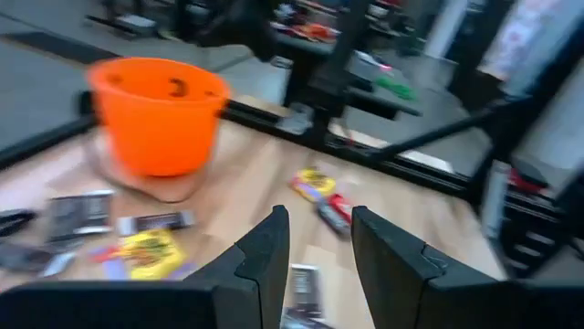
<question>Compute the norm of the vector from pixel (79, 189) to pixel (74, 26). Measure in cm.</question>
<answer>428.7 centimeters</answer>
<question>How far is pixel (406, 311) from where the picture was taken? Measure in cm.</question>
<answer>6.5 centimeters</answer>
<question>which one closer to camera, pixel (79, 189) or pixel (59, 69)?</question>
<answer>pixel (79, 189)</answer>
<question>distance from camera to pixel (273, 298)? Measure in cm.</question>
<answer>7.2 centimeters</answer>
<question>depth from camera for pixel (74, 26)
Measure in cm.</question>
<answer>352.0 centimeters</answer>
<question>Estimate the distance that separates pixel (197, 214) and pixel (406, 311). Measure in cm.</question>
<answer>37.9 centimeters</answer>
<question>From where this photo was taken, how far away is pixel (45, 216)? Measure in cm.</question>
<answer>34.1 centimeters</answer>
